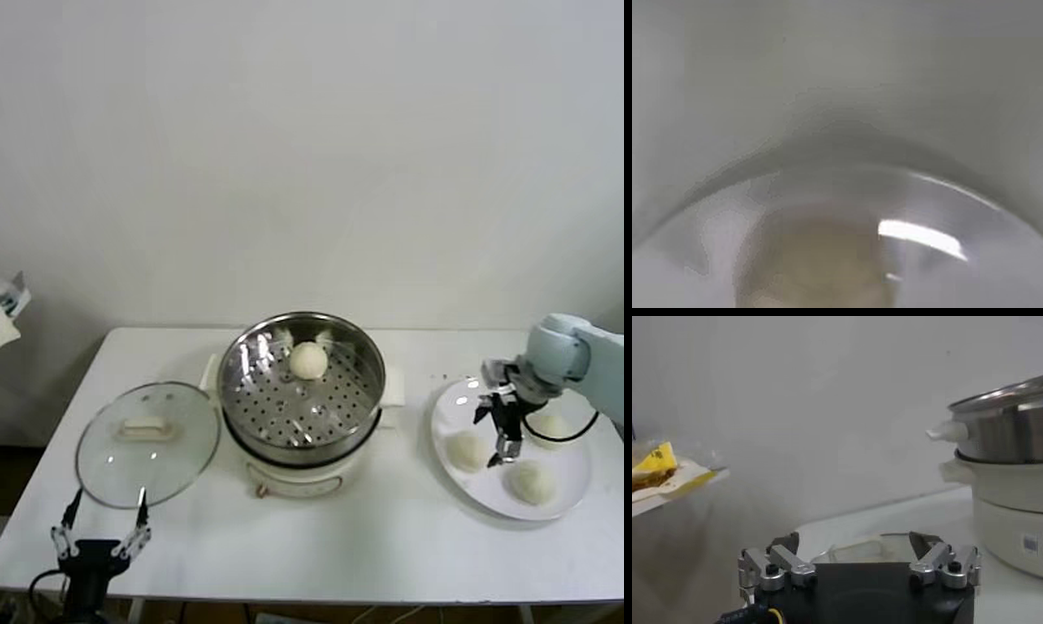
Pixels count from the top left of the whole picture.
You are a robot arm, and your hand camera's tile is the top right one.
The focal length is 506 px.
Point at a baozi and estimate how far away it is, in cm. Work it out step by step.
Location: (811, 293)
Opposite edges: (737, 295), (895, 295)
Apparent size = 895 - 737 = 158 px
Physical size ≈ 8.5 cm
Depth = focal length × physical size / apparent size = 506 × 8.5 / 158 = 27.2 cm
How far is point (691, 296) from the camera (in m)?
0.266
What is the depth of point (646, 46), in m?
0.281
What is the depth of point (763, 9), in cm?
28.5
